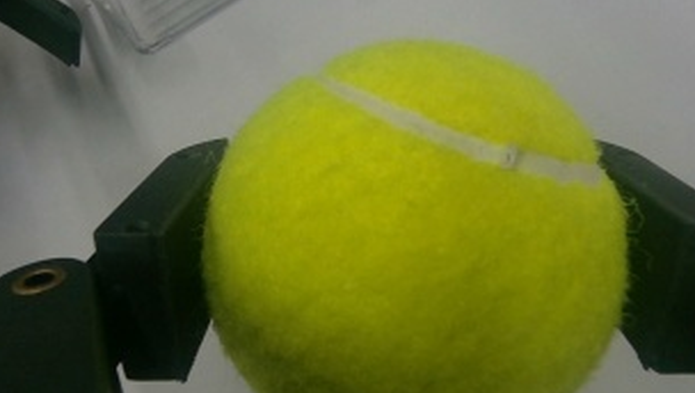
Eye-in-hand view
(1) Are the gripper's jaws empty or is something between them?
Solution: The gripper's jaws have something between them.
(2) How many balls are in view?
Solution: There is one ball in view.
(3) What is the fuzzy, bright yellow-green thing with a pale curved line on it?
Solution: It is a tennis ball.
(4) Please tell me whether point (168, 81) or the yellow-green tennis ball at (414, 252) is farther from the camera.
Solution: point (168, 81)
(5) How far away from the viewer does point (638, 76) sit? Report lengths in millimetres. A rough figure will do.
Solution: about 185 mm
